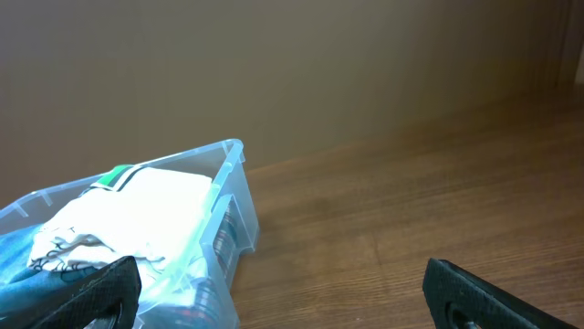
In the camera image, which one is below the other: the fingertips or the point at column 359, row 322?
The point at column 359, row 322 appears below the fingertips in the camera image.
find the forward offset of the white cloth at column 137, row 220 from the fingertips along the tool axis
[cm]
Close to 16 cm.
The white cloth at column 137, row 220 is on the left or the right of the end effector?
Hmm, left.
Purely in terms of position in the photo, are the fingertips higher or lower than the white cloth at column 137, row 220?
The fingertips are lower in the photo.
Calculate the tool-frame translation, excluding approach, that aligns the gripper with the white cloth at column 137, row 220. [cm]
It's 15 cm to the left and 10 cm down in the gripper's frame.
